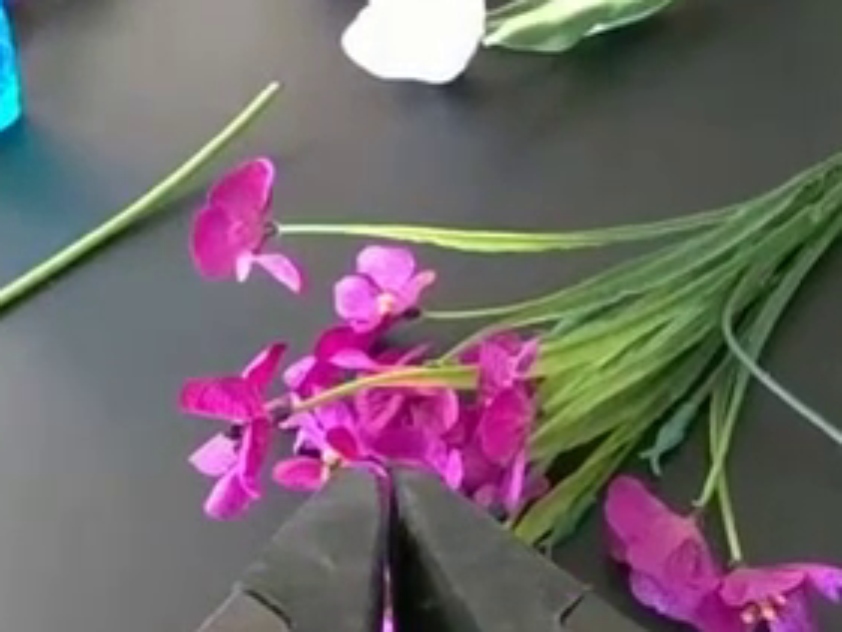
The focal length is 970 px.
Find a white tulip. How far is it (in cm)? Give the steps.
Pixel: (412, 37)
Edge pixels: (346, 29), (483, 29)
Size in pixels = 483 - 346 = 137 px
True size ≈ 5.0 cm
Distance from the camera = focal length · true size / size in pixels = 970 · 5.0 / 137 = 35.4 cm
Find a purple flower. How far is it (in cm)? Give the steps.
Pixel: (232, 226)
Edge pixels: (193, 247), (271, 226)
Size in pixels = √((271 - 193)² + (247 - 226)²) = 81 px
True size ≈ 2.1 cm
Distance from the camera = focal length · true size / size in pixels = 970 · 2.1 / 81 = 25.1 cm
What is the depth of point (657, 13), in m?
0.365
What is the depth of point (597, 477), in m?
0.232
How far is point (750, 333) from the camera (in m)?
0.252
